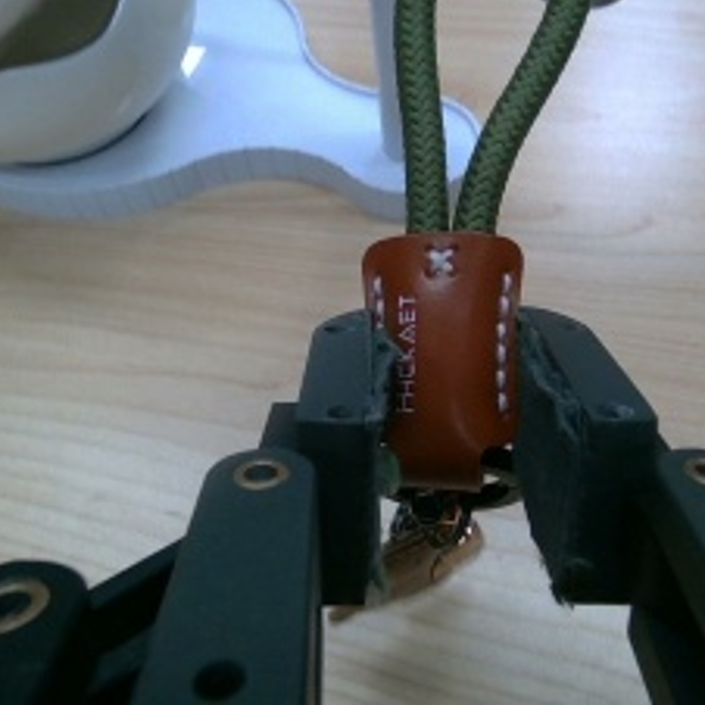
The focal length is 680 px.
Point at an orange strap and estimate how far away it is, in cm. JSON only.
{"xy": [441, 276], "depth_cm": 9.4}
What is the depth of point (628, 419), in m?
0.074
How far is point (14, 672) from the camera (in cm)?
5.0
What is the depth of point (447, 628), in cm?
17.9
